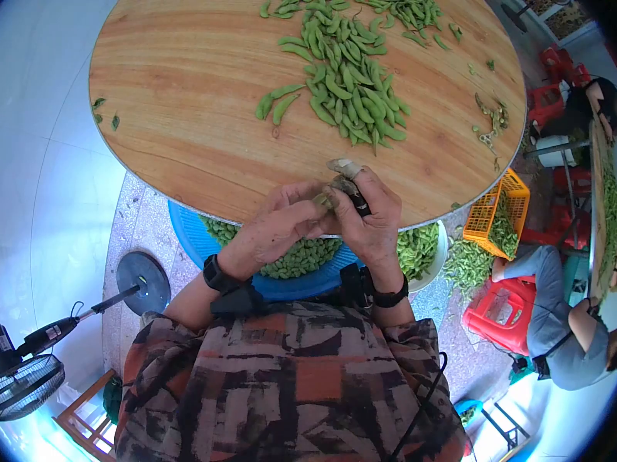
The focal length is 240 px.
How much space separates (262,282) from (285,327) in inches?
5.78

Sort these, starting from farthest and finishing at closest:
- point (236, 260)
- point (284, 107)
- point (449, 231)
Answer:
point (449, 231) > point (284, 107) > point (236, 260)

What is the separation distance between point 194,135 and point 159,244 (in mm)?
972

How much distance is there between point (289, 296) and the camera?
0.378m

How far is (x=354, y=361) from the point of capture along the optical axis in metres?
0.251

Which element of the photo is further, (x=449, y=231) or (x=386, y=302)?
(x=449, y=231)

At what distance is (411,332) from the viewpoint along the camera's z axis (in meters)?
0.332

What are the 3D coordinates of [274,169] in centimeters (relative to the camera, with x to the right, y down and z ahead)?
(-4.6, -8.5, 31.7)

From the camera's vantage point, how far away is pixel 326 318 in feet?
1.036

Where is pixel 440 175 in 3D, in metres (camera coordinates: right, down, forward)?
(0.212, -0.086, 0.329)

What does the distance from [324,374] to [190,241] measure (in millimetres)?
296

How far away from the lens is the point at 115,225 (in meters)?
1.015

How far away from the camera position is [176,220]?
363mm

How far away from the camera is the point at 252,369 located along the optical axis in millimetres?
228

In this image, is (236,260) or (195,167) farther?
(195,167)

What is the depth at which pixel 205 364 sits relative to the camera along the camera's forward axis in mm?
219

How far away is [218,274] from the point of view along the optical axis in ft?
0.905

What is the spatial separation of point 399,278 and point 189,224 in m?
0.351

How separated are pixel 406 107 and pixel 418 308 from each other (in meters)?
1.142

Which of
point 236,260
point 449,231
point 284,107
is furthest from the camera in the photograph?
point 449,231

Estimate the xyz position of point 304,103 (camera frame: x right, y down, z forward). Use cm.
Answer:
(-0.3, -18.3, 30.6)

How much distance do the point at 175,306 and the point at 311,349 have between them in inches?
7.97

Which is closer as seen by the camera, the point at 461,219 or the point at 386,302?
the point at 386,302
